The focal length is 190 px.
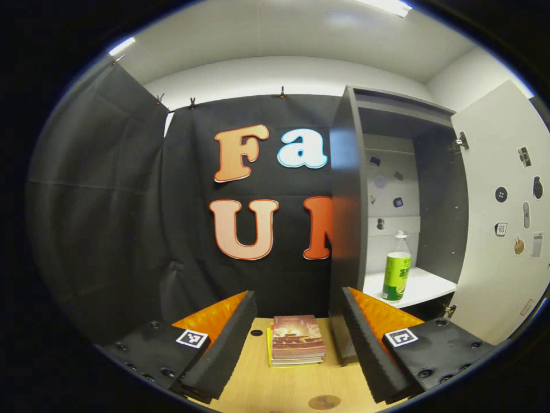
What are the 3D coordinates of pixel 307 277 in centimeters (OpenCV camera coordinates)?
(14.0, 36.9, 76.5)

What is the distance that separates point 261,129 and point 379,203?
0.662 m

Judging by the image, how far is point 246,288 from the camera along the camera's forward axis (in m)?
0.814

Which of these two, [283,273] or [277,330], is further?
[283,273]

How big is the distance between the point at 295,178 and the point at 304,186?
57 mm

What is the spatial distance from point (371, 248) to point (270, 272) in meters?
0.459

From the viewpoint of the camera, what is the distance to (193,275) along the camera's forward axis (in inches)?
32.34

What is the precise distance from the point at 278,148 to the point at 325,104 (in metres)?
0.401

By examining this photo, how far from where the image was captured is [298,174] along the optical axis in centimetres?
79.0

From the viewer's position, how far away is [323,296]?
75.2 cm

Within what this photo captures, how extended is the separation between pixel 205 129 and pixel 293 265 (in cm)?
89.5

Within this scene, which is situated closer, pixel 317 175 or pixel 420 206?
pixel 420 206

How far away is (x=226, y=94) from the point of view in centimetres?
91.3

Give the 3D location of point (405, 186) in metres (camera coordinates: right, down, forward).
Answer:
(0.507, -0.094, 0.579)

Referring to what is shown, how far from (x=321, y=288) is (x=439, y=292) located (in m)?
0.540

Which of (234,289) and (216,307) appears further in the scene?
(234,289)

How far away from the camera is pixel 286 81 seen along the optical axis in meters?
1.011

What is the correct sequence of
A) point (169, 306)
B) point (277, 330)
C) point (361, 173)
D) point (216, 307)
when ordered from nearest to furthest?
point (216, 307)
point (361, 173)
point (277, 330)
point (169, 306)

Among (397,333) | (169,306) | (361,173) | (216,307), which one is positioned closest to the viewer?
(397,333)

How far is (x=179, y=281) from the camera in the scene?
2.456ft

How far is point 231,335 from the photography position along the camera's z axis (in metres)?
0.082

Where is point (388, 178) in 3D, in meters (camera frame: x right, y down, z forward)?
(0.427, -0.126, 0.594)

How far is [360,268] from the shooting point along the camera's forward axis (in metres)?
0.321
